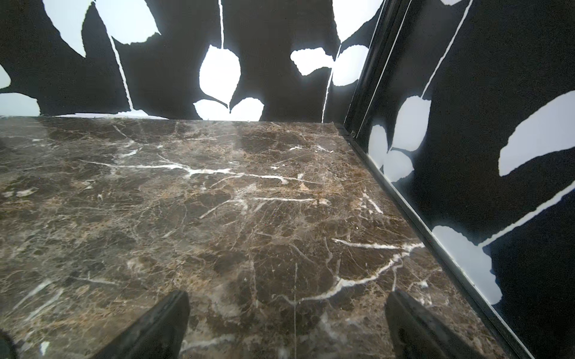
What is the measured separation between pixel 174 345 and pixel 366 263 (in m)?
0.174

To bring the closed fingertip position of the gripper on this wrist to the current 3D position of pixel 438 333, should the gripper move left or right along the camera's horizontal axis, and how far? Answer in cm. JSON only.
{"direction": "right", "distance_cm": 4.8}

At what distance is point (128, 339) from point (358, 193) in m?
0.260

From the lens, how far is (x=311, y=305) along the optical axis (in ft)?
0.551

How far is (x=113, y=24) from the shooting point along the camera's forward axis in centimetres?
29.2

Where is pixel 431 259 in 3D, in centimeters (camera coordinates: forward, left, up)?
(21.7, -15.9, -7.7)

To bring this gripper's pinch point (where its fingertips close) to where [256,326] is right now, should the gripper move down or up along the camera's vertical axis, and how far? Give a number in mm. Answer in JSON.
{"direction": "down", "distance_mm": 51}

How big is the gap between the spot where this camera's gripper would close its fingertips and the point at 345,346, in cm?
9.7

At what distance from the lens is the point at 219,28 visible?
318 mm

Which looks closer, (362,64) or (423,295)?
(423,295)

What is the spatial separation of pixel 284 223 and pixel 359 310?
0.101 metres

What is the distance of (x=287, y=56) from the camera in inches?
14.29

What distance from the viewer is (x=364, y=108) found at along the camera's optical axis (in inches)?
17.04

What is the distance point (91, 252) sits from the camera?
17.5cm

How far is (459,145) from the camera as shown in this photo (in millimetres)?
270

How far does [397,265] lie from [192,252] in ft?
0.662

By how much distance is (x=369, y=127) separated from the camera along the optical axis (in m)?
0.433

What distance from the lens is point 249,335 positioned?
0.485 ft

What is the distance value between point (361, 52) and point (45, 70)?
0.522m

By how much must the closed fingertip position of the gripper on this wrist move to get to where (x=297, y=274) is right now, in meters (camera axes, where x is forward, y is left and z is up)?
(0.089, -0.012, -0.028)

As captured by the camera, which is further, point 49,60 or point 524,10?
point 49,60

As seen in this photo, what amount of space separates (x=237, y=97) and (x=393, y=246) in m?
0.345

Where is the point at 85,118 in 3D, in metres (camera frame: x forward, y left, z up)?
(0.304, 0.301, 0.091)

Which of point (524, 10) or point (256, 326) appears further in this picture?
point (524, 10)

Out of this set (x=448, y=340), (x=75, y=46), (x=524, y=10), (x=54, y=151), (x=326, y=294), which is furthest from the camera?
(x=75, y=46)

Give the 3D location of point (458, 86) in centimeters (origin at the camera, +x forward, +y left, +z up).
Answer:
(26.7, -23.2, 11.9)

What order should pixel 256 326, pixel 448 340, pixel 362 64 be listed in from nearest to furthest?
1. pixel 448 340
2. pixel 256 326
3. pixel 362 64
